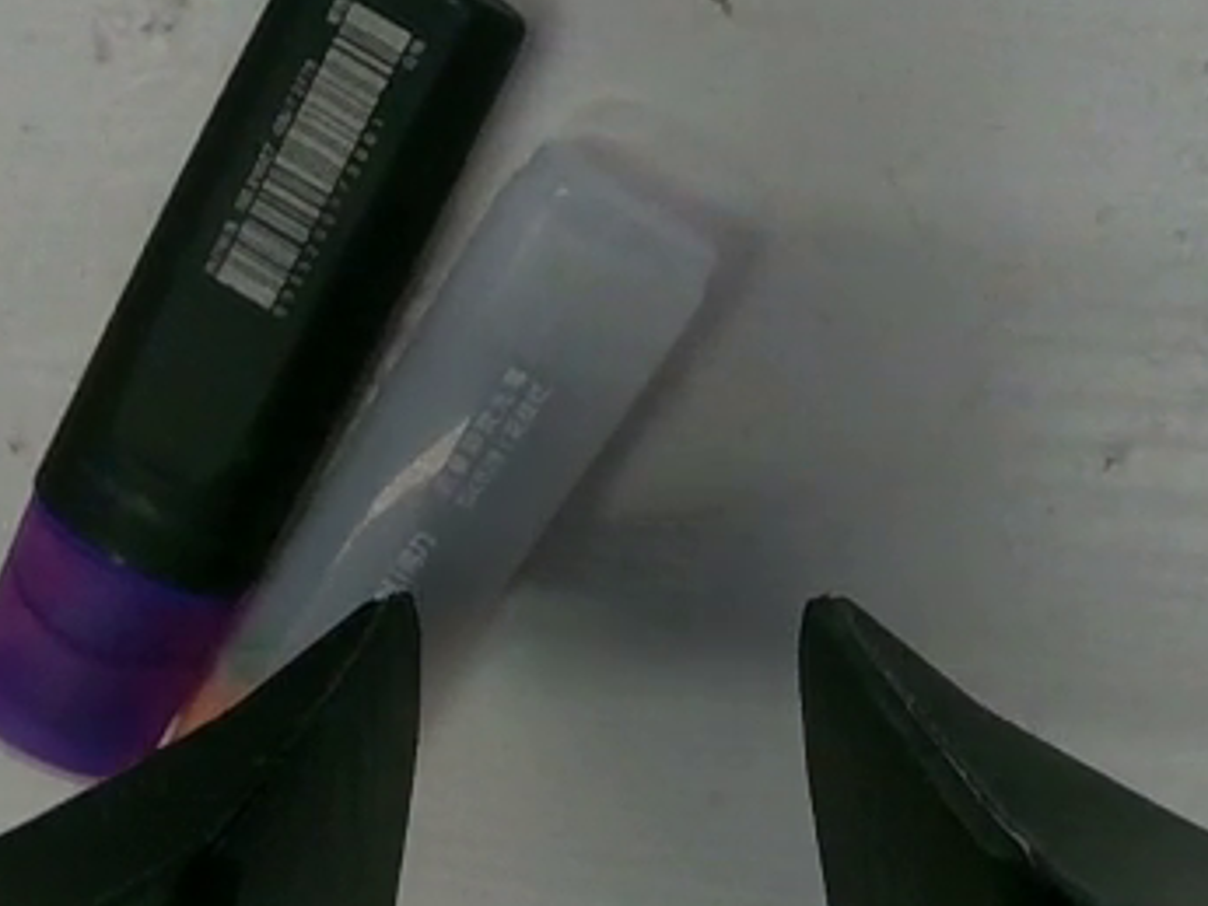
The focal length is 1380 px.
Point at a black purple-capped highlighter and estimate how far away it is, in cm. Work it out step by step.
Location: (236, 348)
Endpoints: (121, 301), (344, 412)
Apparent span = sqrt((344 - 121)^2 + (412 - 301)^2) = 249 px
Physical span ≈ 2.6 cm
Distance from the camera = focal length * physical span / apparent span = 1380 * 2.6 / 249 = 14.4 cm
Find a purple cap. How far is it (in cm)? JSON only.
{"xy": [82, 662], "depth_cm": 15.9}
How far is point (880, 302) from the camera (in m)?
0.147
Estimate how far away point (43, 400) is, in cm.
16.6
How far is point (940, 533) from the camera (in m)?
0.154
